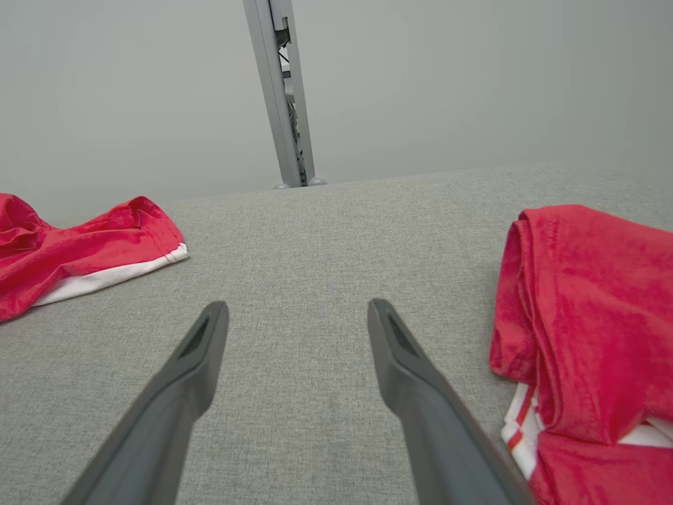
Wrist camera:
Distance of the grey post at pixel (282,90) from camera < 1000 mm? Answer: yep
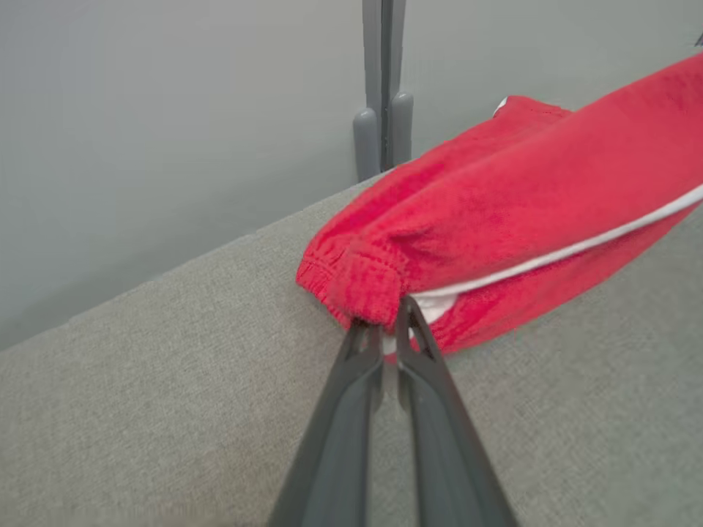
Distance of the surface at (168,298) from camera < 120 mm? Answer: nope
